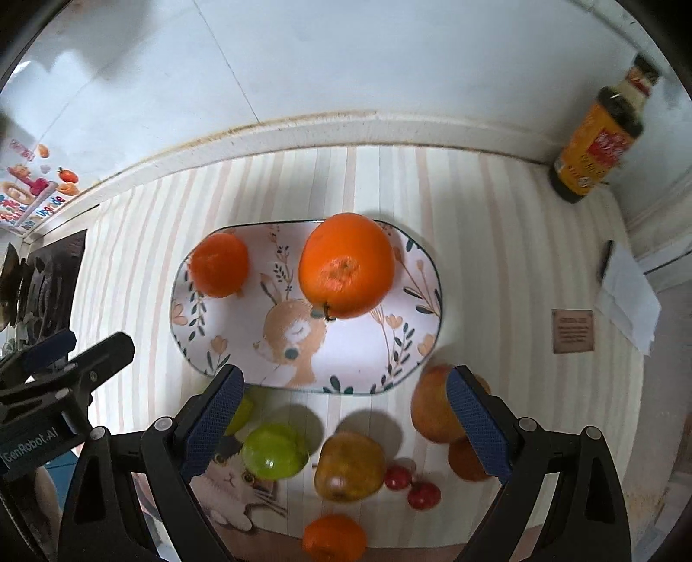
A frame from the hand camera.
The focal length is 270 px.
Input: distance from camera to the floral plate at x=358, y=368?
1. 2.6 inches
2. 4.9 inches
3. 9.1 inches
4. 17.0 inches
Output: 3
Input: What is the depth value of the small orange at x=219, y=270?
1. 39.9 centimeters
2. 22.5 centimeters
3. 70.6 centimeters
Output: 2
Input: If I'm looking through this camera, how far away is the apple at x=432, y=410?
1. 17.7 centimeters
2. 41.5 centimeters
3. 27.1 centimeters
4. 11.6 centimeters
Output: 1
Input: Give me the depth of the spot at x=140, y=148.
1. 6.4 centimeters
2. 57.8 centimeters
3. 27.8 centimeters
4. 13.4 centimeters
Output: 3
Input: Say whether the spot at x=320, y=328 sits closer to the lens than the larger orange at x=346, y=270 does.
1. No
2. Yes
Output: 1
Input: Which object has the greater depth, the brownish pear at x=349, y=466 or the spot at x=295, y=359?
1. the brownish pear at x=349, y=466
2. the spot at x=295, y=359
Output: 2
